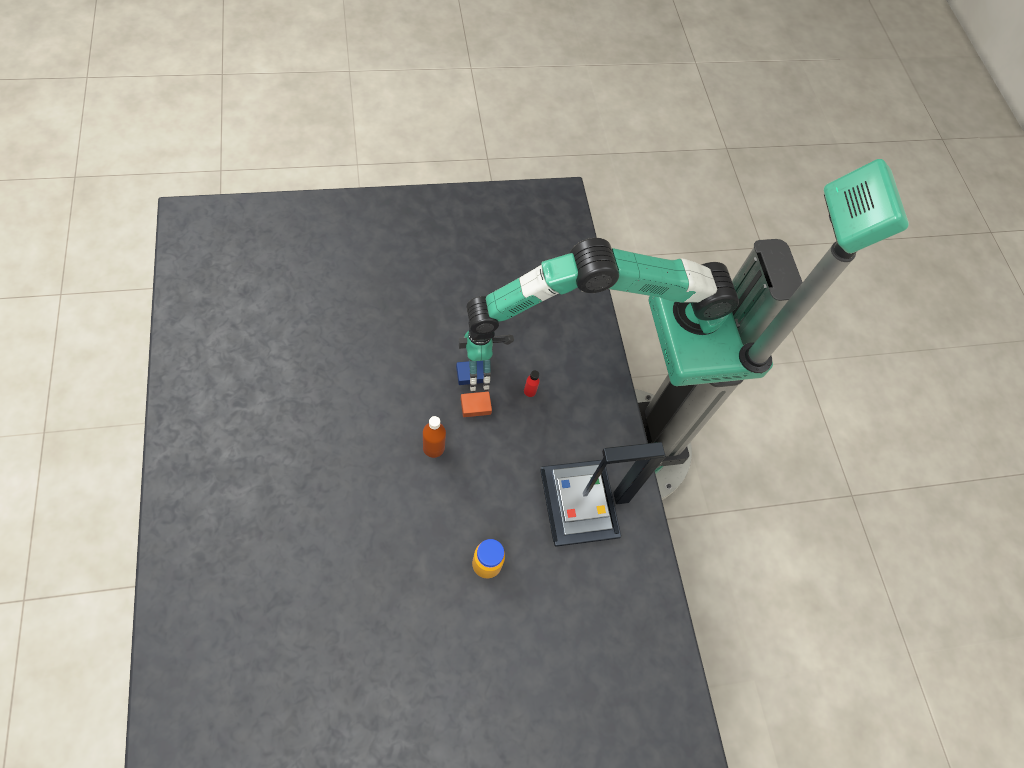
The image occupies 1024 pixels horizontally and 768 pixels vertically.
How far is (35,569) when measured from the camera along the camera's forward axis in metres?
2.539

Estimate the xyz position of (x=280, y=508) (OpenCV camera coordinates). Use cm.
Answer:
(-59.2, 31.9, 193.4)

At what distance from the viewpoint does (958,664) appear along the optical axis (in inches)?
107.29

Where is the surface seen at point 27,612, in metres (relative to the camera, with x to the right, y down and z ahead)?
(-1.588, 0.749, 2.478)

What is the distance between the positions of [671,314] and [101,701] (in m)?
2.126

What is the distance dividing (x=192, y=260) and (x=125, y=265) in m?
1.078

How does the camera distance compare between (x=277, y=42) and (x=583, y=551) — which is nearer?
(x=583, y=551)

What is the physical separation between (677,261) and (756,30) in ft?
9.833

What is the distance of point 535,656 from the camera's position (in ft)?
6.033

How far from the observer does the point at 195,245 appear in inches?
88.85

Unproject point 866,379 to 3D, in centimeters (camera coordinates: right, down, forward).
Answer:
(151.4, -1.9, 322.7)

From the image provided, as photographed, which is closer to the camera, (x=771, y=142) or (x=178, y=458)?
(x=178, y=458)

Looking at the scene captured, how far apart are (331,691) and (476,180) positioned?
7.898 feet

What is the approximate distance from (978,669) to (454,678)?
2068 millimetres

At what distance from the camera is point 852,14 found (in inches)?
170.15

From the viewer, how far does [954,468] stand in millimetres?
3080

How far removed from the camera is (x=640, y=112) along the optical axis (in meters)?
3.794

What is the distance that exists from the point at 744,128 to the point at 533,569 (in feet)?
9.247

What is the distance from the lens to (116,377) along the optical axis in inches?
113.12

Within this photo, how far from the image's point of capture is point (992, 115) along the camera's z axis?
406.4cm

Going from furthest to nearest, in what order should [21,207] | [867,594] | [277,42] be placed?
[277,42]
[21,207]
[867,594]

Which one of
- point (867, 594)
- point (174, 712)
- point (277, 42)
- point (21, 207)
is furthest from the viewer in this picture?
point (277, 42)

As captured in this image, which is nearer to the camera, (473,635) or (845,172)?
(473,635)
